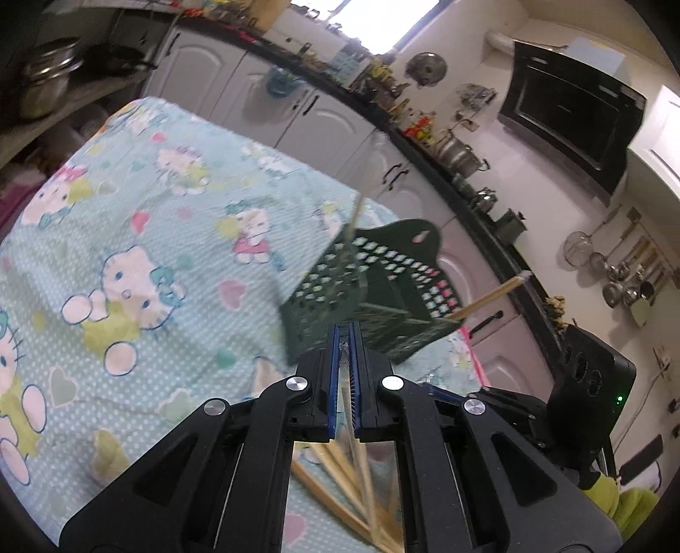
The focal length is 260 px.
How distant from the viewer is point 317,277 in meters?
0.24

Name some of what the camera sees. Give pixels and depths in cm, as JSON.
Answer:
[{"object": "patterned tablecloth", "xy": [140, 204], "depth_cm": 22.6}]

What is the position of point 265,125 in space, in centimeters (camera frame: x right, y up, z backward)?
(-38.6, 76.3, -118.1)

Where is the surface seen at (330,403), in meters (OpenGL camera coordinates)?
(-0.003, -0.041, -0.074)

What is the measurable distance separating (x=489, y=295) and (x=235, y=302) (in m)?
0.28

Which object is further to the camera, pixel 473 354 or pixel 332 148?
pixel 332 148

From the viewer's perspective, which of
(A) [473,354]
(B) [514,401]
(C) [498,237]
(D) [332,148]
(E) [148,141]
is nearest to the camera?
(B) [514,401]

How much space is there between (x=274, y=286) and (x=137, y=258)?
15.5 centimetres

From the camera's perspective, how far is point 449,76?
149.6cm

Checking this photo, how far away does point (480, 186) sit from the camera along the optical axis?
1.32 metres

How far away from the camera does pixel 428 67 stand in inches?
55.99

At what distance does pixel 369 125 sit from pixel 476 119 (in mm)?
831

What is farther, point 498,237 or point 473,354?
point 498,237

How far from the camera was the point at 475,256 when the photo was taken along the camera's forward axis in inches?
27.64

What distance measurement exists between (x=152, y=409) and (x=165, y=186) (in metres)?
0.26

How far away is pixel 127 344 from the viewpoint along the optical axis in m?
0.15

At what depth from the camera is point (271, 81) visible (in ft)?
3.10

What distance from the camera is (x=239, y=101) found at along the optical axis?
3.404 ft
